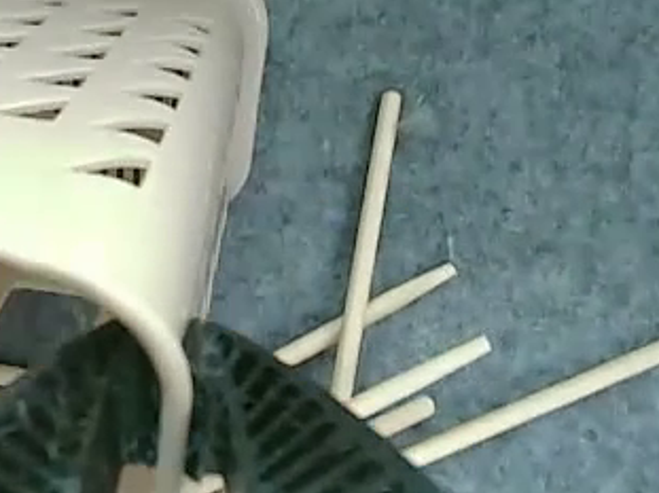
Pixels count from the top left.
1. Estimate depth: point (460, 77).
27.2 centimetres
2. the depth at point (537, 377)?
27.2 centimetres
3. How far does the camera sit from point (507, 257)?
27.2 centimetres
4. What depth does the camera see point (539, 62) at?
27.3 centimetres
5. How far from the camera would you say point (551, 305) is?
27.3 centimetres
